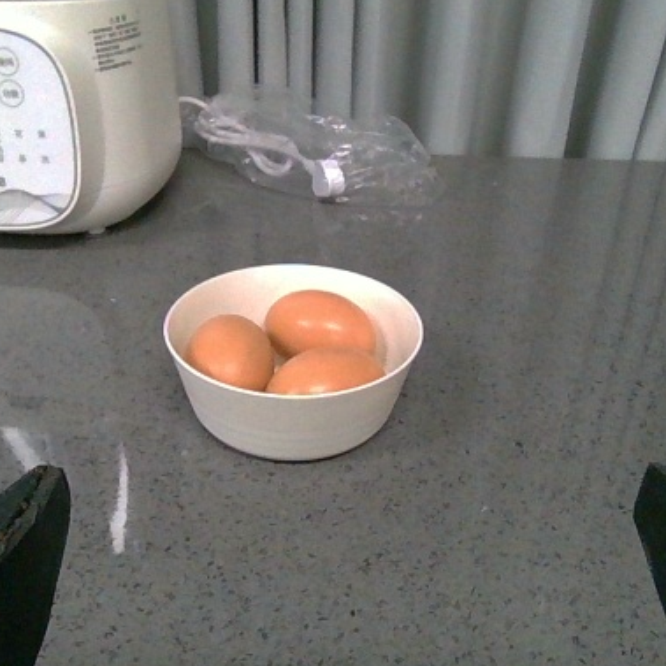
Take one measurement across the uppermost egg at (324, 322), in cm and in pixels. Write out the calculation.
Actual size ≈ 5.3 cm
Edges: (264, 325), (369, 321)
Size in the image = √((369 − 264)² + (325 − 321)²) = 105 px
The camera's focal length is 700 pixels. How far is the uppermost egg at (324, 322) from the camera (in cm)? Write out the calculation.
Depth = focal length × actual size / size in the image = 700 × 5.3 / 105 = 35.3 cm
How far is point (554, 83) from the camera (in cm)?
68.6
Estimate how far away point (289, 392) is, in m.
0.295
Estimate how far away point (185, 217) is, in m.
0.565
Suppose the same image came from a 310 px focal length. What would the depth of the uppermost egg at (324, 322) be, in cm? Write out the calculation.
Depth = focal length × actual size / size in the image = 310 × 5.3 / 105 = 15.6 cm
